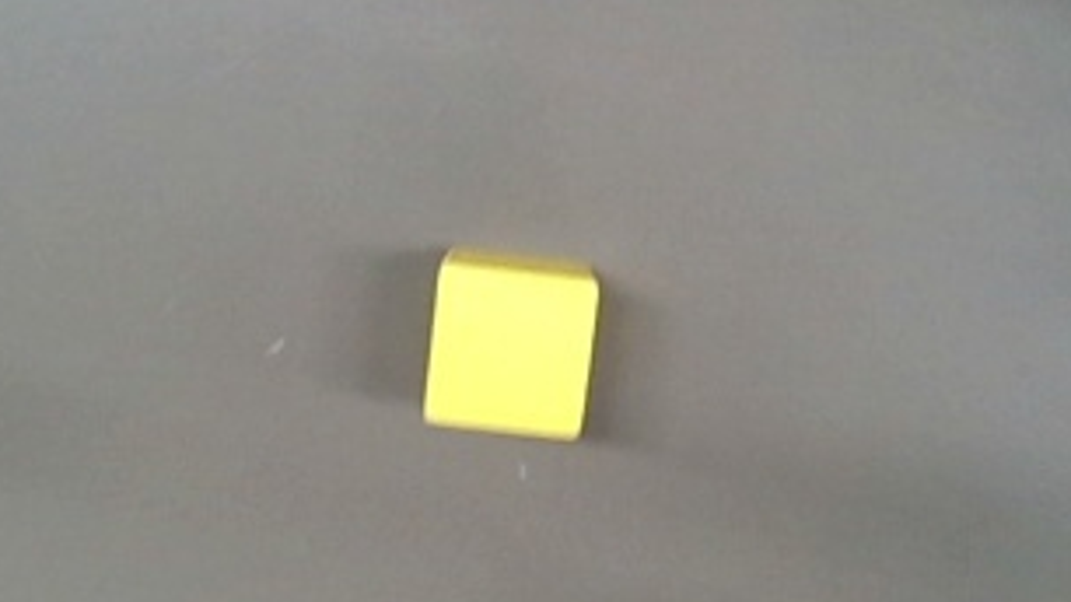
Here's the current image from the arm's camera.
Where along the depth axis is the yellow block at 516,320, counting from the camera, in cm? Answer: I'd estimate 42.4 cm.
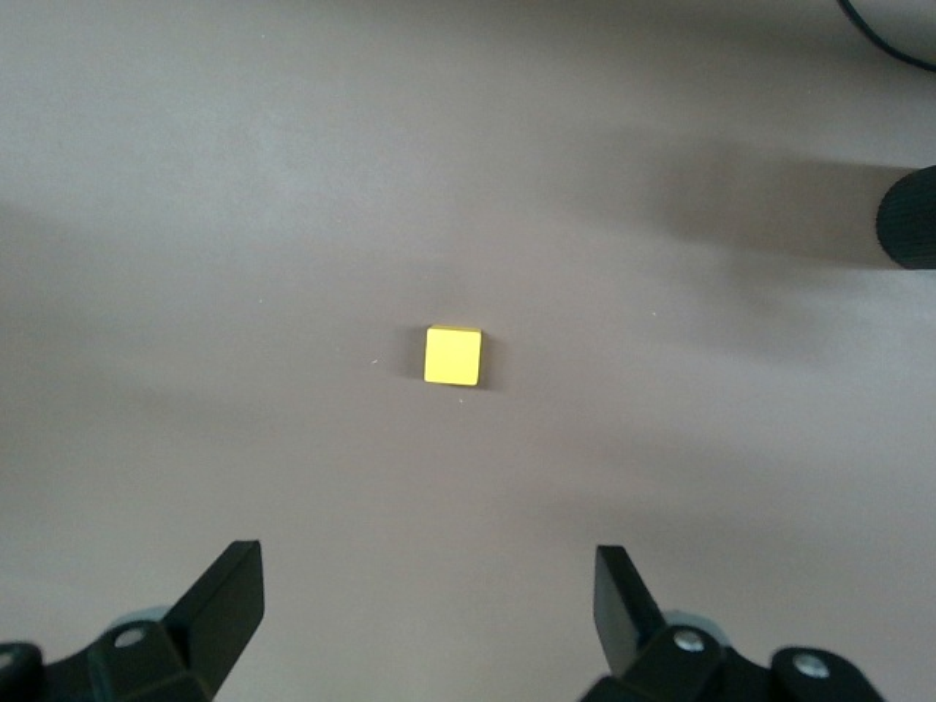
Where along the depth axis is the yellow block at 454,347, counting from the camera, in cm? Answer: I'd estimate 52.8 cm.
